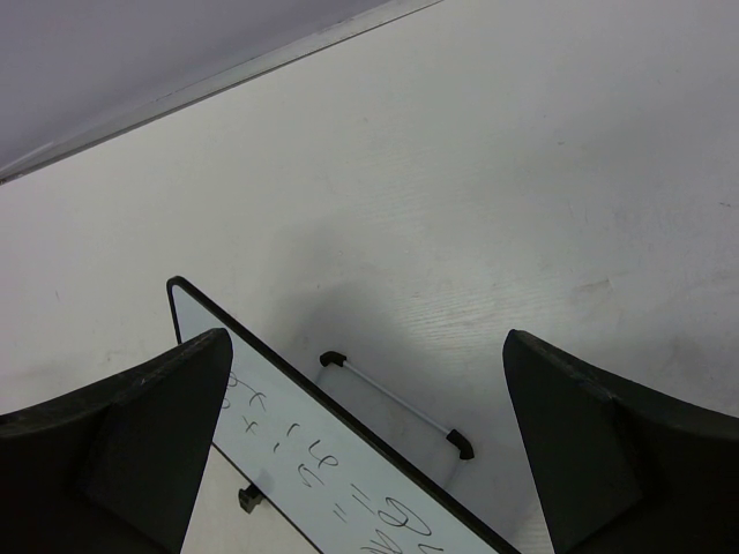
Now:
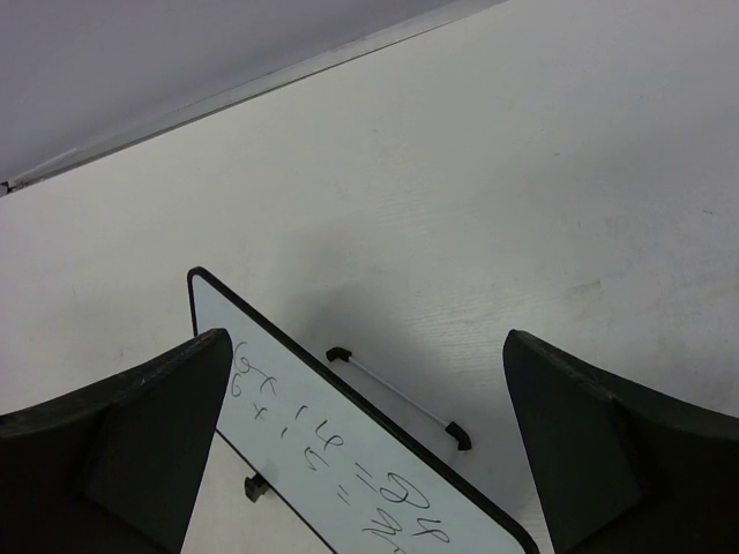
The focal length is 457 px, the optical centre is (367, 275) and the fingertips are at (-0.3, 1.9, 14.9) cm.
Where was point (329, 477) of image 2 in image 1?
[325, 495]
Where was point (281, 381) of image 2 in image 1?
[270, 397]
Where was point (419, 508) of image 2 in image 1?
[420, 534]
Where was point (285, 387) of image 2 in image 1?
[275, 403]
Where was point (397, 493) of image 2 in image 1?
[396, 518]
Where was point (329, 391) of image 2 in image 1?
[320, 411]
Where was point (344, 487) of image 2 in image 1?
[341, 506]
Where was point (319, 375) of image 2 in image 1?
[308, 394]
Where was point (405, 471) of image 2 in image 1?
[404, 497]
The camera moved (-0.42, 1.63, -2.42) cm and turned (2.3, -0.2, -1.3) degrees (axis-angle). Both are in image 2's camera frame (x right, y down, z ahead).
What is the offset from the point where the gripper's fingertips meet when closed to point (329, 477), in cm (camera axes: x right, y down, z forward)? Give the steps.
Match in image 1: (325, 495)
Lens distortion: small
Corrected for the turn = (325, 495) rotated by (-2.3, 0.2, 1.3) degrees = (320, 517)
Shift in y = 517 - 477 = 40 px
Pixels from centre = 517 - 275 = 242 px
Depth = (focal length × move down - pixels from centre × move ahead) / shift = (457 × 1.63 - 242 × (-2.42)) / 40 = (744.91 - (-585.64)) / 40 = 1330.55 / 40 = 33.3 cm
Right of the camera = (x - centre x) × depth / focal length = (329 - 367) × 33.3 / 457 = -2.8 cm
Down from the camera = (y - centre y) × depth / focal length = (477 - 275) × 33.3 / 457 = 14.7 cm
From the fingertips = (right, down, depth) - fingertips = (-2.8, 14.7, 33.3) - (-0.3, 1.9, 14.9) = (-2.5, 12.8, 18.4) cm
Between the fingers? no
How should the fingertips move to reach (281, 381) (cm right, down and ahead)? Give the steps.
Match in image 1: (270, 397)
Lens distortion: small
Corrected for the turn = (270, 397) rotated by (-2.3, 0.2, 1.3) degrees = (268, 415)
Shift in y = 415 - 381 = 34 px
Pixels from centre = 415 - 275 = 140 px
Depth = (focal length × move down - pixels from centre × move ahead) / shift = (457 × 1.63 - 140 × (-2.42)) / 34 = (744.91 - (-338.8)) / 34 = 1083.71 / 34 = 31.9 cm
Right of the camera = (x - centre x) × depth / focal length = (281 - 367) × 31.9 / 457 = -6.0 cm
Down from the camera = (y - centre y) × depth / focal length = (381 - 275) × 31.9 / 457 = 7.4 cm
From the fingertips = (right, down, depth) - fingertips = (-6.0, 7.4, 31.9) - (-0.3, 1.9, 14.9) = (-5.7, 5.5, 17.0) cm
Between the fingers? no
